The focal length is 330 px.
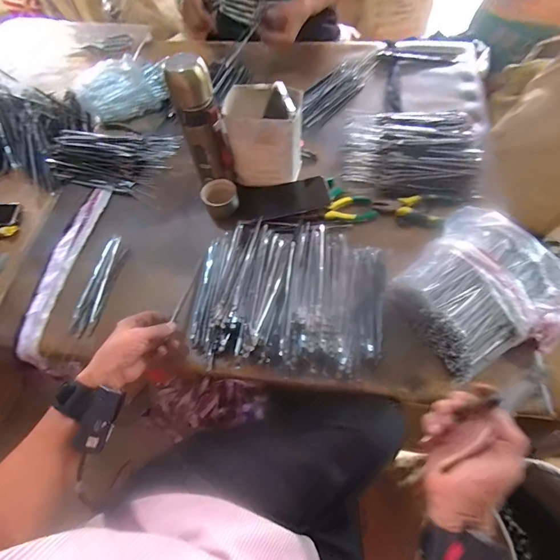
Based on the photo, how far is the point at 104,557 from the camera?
23.8 cm

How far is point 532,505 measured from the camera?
1.909 ft

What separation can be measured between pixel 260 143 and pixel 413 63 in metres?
0.545

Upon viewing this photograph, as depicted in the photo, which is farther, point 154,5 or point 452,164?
point 154,5

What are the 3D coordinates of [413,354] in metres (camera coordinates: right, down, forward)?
(0.198, 0.112, 0.488)

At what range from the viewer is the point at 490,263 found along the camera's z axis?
0.471 m

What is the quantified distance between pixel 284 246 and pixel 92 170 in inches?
17.47

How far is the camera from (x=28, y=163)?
2.282 ft

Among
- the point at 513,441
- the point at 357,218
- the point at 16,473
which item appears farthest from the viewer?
the point at 357,218

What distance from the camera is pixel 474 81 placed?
2.581ft

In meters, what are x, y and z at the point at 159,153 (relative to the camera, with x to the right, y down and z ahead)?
(-0.256, -0.268, 0.695)

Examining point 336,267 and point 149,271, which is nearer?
point 336,267

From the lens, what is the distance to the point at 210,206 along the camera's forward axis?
1.997ft

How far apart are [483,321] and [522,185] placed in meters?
0.785

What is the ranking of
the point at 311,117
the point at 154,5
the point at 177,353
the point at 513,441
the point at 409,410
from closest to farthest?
the point at 513,441
the point at 409,410
the point at 177,353
the point at 311,117
the point at 154,5

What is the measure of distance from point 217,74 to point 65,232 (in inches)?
20.39

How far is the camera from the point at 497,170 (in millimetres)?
1036

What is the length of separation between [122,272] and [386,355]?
1.537 feet

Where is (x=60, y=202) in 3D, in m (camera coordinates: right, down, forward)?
(-0.442, -0.156, 0.660)

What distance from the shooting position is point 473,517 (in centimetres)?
30.3

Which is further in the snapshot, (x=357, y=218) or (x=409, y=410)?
(x=357, y=218)

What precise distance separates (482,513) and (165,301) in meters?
0.558

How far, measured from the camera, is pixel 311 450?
18.33 inches
